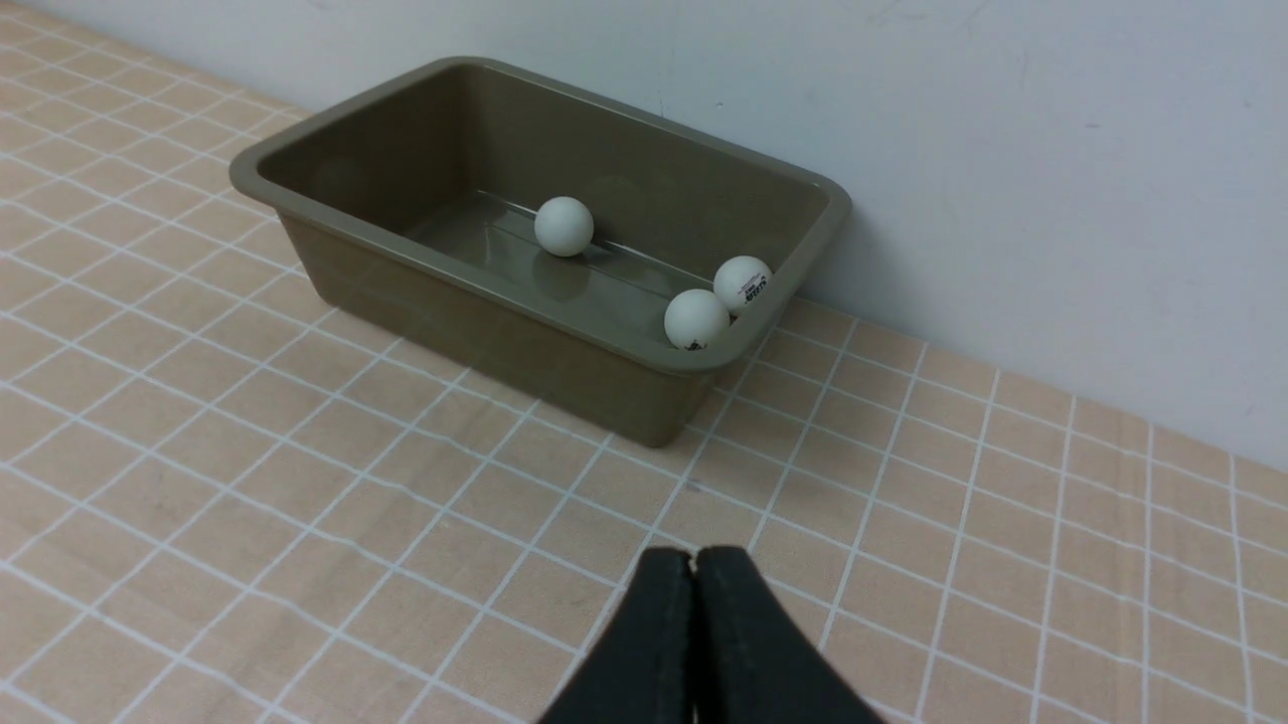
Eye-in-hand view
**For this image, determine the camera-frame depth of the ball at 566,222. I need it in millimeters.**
605 millimeters

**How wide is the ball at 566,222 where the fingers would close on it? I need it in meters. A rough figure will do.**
0.04 meters

